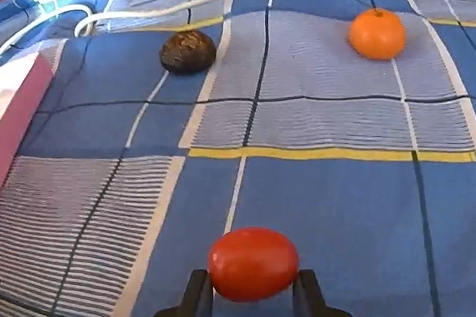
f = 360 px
If this camera image were flipped horizontally twice, which side of the dark wrinkled fruit @ <186, 53> would the small orange @ <378, 34> be on: left or right? -> right
Which way, right or left in the camera view, would the small orange @ <378, 34> need to slide to close the horizontal gap with the red tomato @ <254, 262>? -> left
Would the camera flash's light be weaker by the time it reached the red tomato @ <254, 262> than at the small orange @ <378, 34>? -> no
If you ran a tape measure from the lens to each object, which of the dark wrinkled fruit @ <186, 53> or the red tomato @ <254, 262> would give the smaller reading? -> the red tomato
